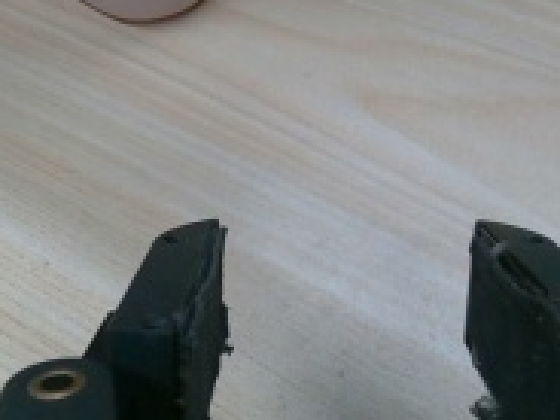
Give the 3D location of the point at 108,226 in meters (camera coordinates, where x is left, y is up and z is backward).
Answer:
(0.040, -0.004, -0.156)

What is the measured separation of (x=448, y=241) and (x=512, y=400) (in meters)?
0.069

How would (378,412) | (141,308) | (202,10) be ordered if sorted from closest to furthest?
(141,308) < (378,412) < (202,10)

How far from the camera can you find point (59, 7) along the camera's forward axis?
19.6cm

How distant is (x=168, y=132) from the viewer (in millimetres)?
170

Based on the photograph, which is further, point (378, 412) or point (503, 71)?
point (503, 71)

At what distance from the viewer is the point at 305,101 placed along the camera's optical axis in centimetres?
17.3

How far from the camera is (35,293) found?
0.148 m

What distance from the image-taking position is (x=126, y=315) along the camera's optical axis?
76 millimetres

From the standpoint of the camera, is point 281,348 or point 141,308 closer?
point 141,308

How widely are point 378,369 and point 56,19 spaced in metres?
0.135

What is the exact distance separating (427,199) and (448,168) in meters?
0.010

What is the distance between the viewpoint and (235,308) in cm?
14.4

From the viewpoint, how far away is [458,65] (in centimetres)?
17.7

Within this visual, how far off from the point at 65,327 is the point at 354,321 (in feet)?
0.205

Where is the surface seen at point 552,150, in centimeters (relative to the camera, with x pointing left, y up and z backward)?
(-6.7, 1.4, -16.1)

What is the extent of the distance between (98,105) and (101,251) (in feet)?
0.145

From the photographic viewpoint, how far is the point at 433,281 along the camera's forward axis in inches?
5.70

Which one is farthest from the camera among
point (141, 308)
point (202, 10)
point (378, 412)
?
point (202, 10)

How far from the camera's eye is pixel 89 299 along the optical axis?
0.480 ft

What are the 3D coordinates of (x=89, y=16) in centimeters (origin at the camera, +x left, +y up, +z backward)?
(5.5, 5.6, -19.3)

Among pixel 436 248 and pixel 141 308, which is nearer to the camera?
pixel 141 308
